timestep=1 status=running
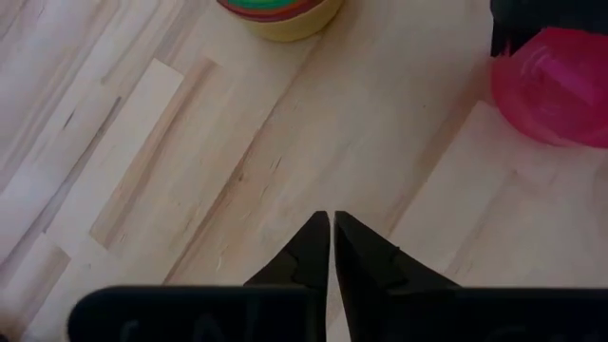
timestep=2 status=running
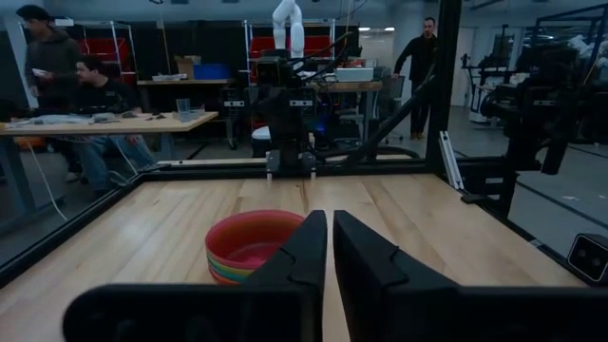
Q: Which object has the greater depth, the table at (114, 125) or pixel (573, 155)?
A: pixel (573, 155)
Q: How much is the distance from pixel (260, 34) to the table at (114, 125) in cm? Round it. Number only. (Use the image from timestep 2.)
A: 331
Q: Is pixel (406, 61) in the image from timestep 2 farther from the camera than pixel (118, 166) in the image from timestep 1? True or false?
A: True.
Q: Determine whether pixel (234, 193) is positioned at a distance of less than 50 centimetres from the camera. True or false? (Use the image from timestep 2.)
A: False.
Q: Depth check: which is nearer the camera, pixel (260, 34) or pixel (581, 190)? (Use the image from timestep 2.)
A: pixel (581, 190)
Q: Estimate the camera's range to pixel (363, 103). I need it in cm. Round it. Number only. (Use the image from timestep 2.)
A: 281
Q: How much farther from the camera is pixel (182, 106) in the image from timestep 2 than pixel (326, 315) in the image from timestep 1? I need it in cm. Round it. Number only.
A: 204
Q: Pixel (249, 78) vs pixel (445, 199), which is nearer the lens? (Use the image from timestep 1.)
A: pixel (445, 199)
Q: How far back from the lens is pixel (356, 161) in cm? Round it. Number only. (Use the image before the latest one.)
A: 25
